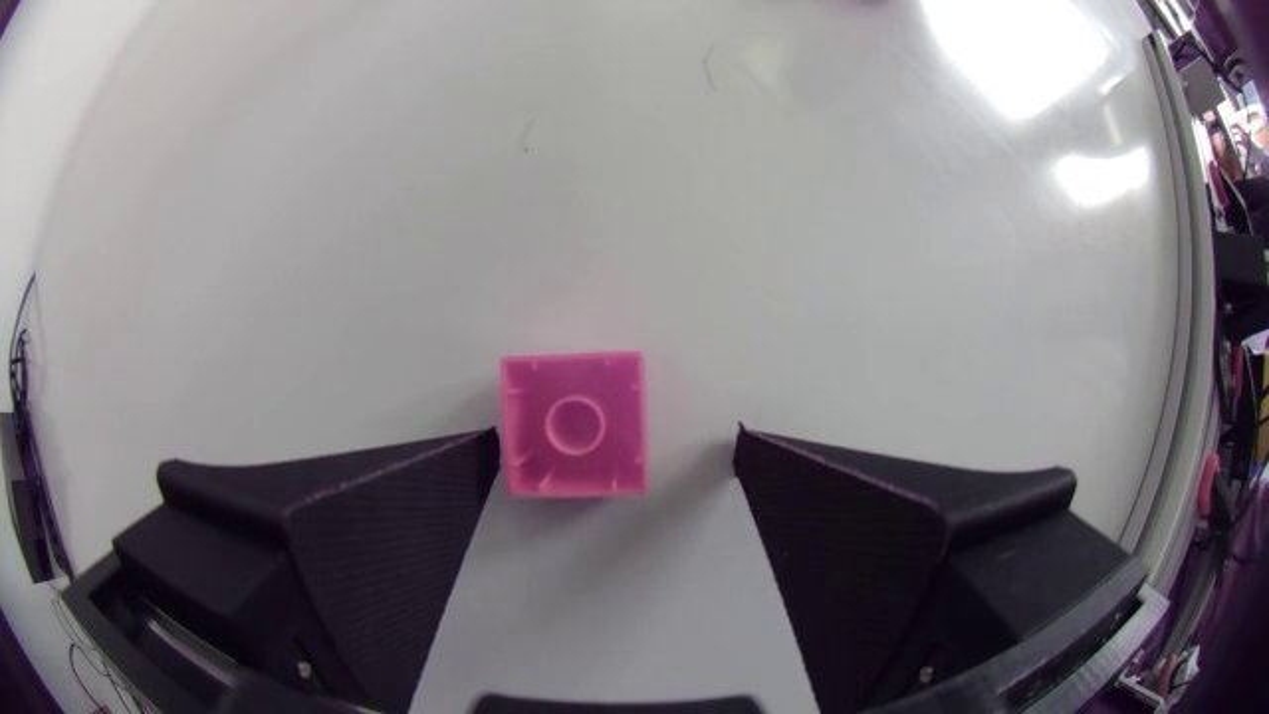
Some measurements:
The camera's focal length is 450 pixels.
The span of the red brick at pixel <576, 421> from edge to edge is 3.2 centimetres.
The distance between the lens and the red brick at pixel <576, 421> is 9.6 centimetres.
